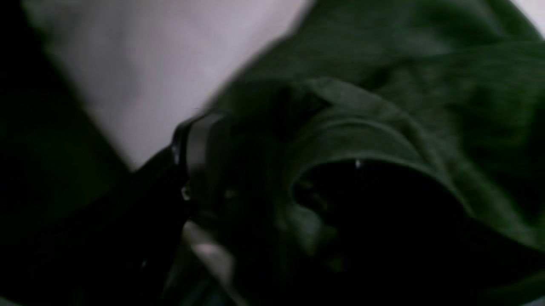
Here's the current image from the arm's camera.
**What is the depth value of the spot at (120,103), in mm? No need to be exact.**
The camera is 181 mm from the spot at (120,103).

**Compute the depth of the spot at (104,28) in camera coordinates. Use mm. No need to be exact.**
Roughly 174 mm.

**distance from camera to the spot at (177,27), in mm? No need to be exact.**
156 mm or so.

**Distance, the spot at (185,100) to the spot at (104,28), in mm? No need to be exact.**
About 88 mm, straight-line.

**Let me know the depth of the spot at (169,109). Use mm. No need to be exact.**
168 mm from the camera.

